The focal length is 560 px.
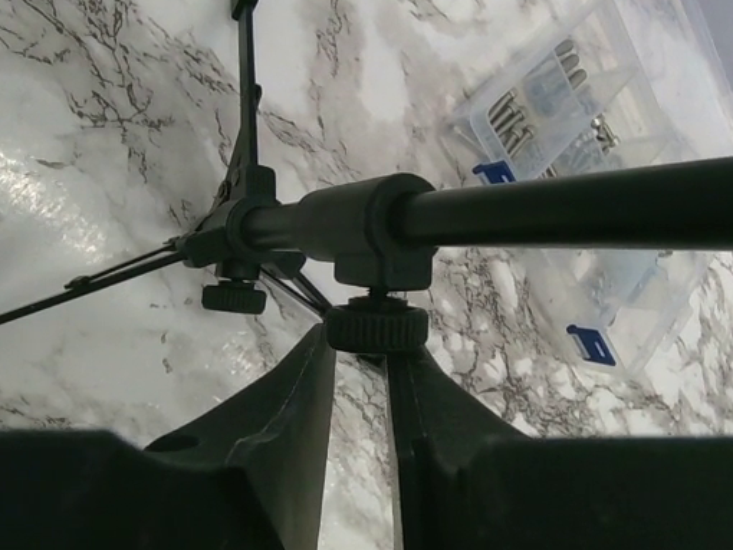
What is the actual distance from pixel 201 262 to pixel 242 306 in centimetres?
2.0

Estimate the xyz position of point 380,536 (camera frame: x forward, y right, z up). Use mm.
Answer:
(299, 7, -139)

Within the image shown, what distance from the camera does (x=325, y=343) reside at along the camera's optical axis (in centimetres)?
13.5

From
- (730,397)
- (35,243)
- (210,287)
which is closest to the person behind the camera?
(210,287)

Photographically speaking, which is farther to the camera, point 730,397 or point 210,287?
point 730,397

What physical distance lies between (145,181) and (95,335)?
65 mm

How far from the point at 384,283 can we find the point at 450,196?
2.5cm

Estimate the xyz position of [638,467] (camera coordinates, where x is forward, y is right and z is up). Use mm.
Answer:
(32, 16, -11)

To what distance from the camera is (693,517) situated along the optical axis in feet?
0.10

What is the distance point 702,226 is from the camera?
0.215 ft

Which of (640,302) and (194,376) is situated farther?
(640,302)

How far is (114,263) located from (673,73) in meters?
0.42

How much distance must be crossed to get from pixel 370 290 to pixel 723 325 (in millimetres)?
467

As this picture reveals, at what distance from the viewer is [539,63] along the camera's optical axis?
13.01 inches

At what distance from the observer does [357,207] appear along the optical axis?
0.11 metres

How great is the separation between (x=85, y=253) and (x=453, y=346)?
19.2 centimetres

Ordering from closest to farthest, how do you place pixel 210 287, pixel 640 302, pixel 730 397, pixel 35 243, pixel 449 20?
pixel 210 287 < pixel 35 243 < pixel 449 20 < pixel 640 302 < pixel 730 397

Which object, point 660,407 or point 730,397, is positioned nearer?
point 660,407

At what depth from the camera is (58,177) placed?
218 mm

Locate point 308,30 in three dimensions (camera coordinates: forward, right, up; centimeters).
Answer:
(26.7, -2.8, 11.6)

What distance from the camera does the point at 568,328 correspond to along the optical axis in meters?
0.34

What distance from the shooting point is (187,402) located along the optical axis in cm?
24.6

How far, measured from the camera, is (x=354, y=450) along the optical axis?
0.29 metres
